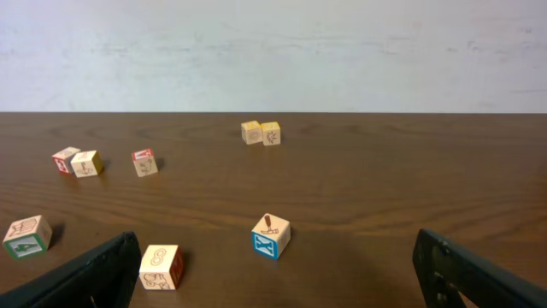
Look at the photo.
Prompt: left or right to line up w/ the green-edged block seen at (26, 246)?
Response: Looks like left.

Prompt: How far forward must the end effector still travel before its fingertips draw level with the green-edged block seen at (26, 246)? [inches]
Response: It's 6 inches.

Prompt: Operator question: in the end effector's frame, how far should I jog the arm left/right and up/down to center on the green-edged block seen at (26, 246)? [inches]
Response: The gripper should go 10 inches to the left and 6 inches down.

